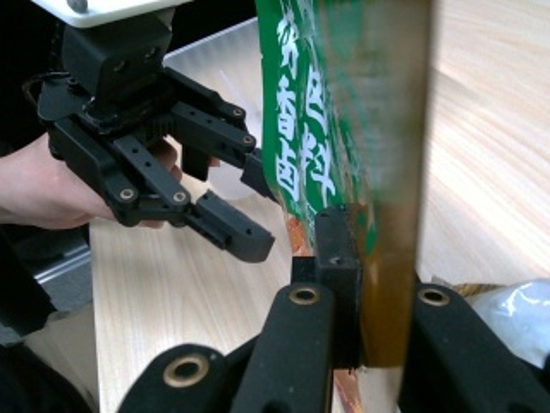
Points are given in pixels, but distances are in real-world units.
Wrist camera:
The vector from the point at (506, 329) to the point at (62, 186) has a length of 10.2 inches.
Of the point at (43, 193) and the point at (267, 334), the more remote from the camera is the point at (43, 193).
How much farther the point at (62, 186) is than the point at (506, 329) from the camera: 2.5 inches.
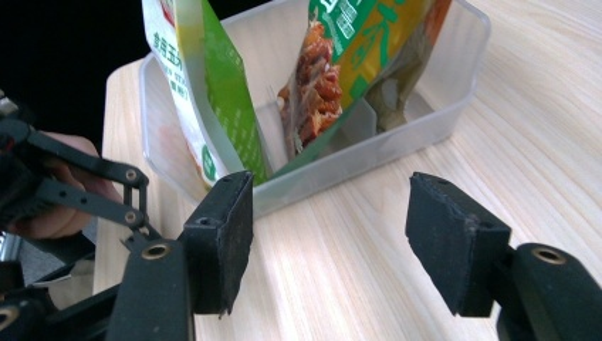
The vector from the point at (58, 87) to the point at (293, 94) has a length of 37.1 inches.
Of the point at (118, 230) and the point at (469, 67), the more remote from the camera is the point at (118, 230).
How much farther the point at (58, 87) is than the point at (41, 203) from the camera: 28.7 inches.
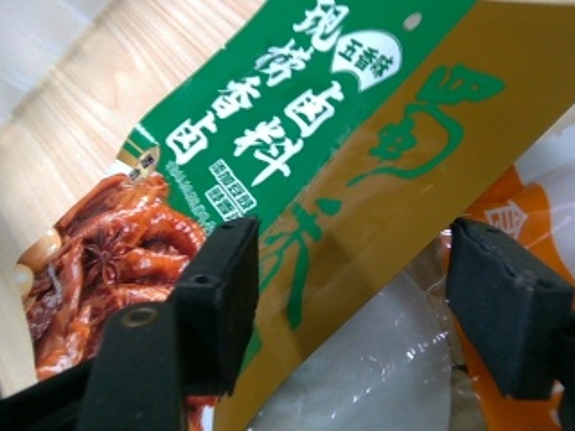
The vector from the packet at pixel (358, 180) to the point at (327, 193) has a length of 0.4 inches.
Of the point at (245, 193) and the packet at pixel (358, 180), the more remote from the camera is the point at (245, 193).
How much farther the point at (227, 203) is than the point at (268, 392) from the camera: 1.8 inches.
